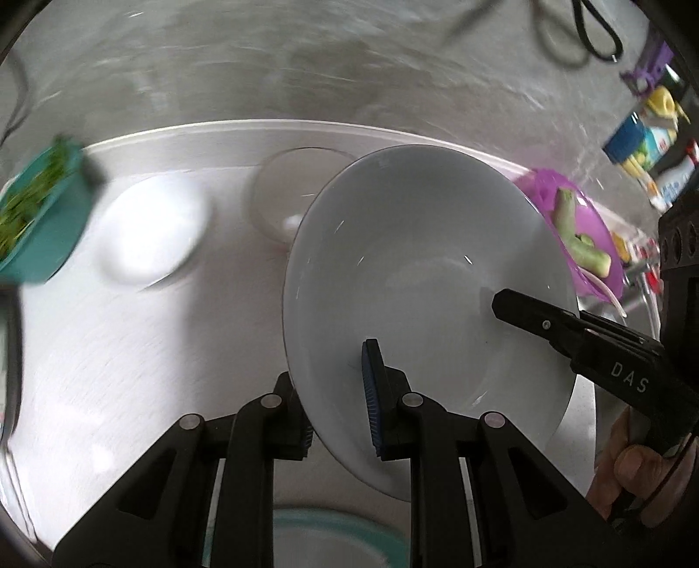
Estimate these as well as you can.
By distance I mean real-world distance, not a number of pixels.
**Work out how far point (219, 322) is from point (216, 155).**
21.8 centimeters

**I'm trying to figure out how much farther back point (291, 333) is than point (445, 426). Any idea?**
2.2 centimeters

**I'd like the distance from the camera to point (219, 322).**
19.4 centimeters

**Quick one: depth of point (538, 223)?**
14.8 centimeters

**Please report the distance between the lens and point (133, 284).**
19.0 centimeters

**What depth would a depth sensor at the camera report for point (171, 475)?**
4.3 centimeters

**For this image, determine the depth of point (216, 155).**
28.2 centimeters

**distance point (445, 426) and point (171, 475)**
7.2 centimeters

